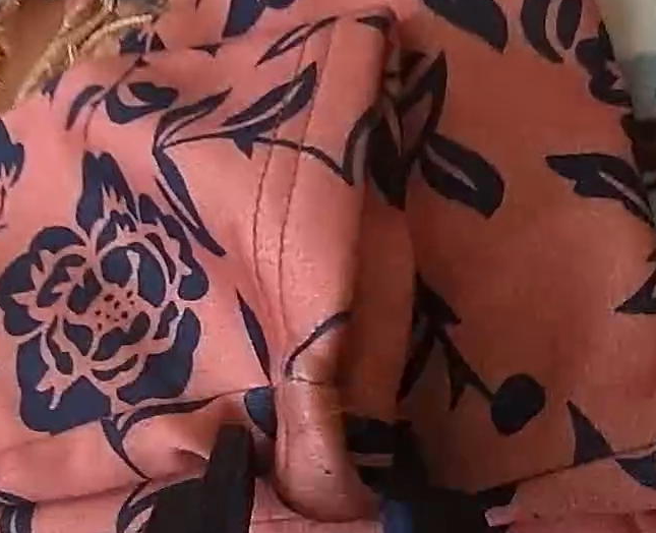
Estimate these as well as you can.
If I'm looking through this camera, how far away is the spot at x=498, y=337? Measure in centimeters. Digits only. 11.6
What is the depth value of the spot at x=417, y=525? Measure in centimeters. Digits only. 8.6
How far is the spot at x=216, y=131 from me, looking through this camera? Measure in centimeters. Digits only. 13.3
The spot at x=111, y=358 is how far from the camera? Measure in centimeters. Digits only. 14.5
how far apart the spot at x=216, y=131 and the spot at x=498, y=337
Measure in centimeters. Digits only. 7.3
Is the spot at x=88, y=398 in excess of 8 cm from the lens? yep
